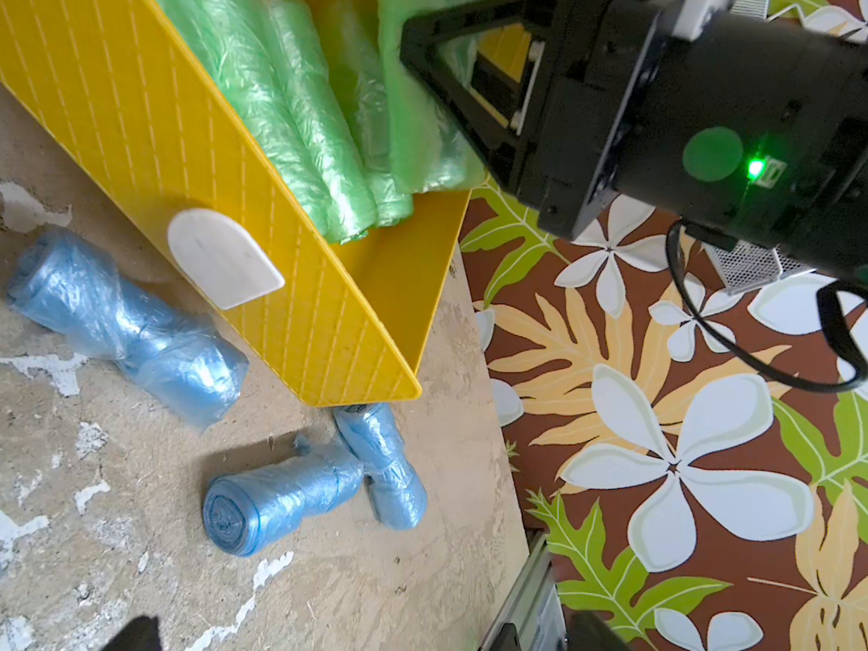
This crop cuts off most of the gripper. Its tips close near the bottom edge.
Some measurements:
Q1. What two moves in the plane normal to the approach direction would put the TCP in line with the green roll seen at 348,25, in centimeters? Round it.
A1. Left 1 centimeter; up 12 centimeters

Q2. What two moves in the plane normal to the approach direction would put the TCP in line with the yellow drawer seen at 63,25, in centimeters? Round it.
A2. Left 8 centimeters; up 10 centimeters

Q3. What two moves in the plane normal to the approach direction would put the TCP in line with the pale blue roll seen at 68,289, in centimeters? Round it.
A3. Left 12 centimeters; up 3 centimeters

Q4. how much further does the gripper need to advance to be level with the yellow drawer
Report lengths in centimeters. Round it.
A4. Around 10 centimeters

